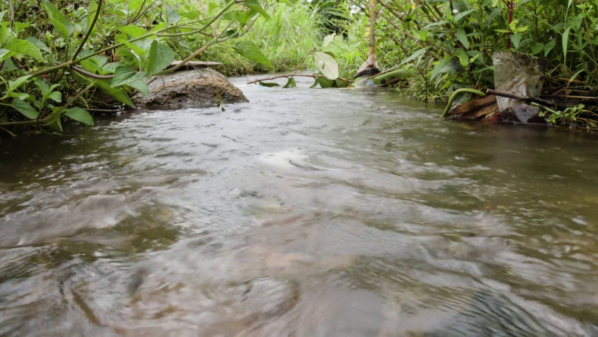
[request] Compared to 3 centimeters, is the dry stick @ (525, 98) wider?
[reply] No
